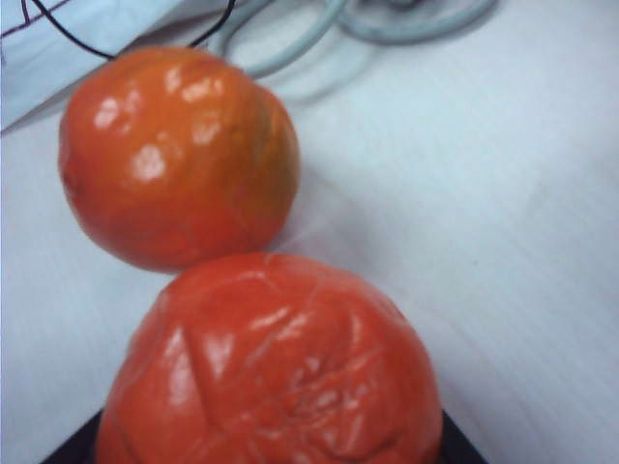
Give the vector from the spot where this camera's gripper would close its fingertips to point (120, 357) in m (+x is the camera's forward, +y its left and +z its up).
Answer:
(0.068, 0.063, -0.010)

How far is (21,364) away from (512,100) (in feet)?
0.74

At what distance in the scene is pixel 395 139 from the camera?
0.620 feet

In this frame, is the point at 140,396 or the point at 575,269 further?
the point at 575,269

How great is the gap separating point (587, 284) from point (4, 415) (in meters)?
0.21

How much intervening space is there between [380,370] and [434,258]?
86 millimetres

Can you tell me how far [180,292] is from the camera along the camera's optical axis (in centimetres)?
8.8

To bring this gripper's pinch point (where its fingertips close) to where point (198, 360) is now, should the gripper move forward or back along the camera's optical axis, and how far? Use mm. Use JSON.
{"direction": "back", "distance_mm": 20}

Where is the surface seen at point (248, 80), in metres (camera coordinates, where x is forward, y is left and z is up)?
(0.133, 0.020, 0.045)

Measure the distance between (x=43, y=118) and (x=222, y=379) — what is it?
0.25 metres

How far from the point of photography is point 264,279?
8.8 cm

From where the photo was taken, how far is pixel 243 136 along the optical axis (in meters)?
0.12

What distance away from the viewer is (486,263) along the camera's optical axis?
15.1 cm

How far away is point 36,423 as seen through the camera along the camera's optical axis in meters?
0.16

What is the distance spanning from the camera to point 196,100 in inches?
4.72

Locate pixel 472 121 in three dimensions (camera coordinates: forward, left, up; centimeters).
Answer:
(18.5, -6.6, 4.6)

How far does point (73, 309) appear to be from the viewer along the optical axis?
180 millimetres

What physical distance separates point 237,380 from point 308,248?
98 millimetres

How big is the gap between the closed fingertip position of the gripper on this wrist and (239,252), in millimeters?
54

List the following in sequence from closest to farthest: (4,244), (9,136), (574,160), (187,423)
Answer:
(187,423), (574,160), (4,244), (9,136)

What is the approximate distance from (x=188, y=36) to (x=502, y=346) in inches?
9.28

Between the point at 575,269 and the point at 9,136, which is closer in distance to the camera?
the point at 575,269

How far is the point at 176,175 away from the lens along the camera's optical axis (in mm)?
117

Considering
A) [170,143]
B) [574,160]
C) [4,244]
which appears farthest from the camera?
[4,244]

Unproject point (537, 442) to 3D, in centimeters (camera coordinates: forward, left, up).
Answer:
(12.1, -6.1, -5.8)

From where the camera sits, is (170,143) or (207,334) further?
(170,143)

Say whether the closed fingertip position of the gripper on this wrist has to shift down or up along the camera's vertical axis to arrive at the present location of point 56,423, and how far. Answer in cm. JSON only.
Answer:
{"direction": "down", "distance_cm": 3.1}
